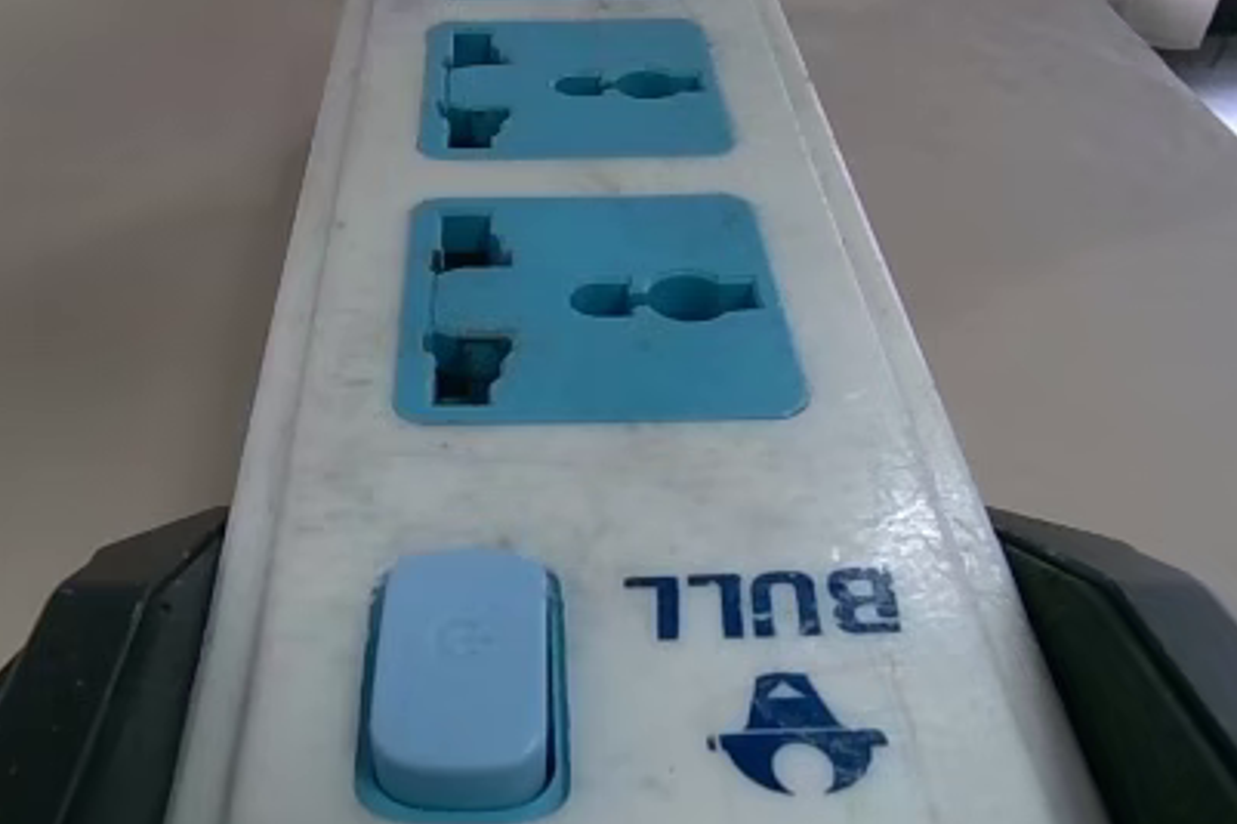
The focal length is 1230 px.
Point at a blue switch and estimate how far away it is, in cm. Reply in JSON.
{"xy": [461, 702], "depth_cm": 7.2}
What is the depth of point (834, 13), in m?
0.22
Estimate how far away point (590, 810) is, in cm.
7.0
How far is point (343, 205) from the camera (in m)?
0.12
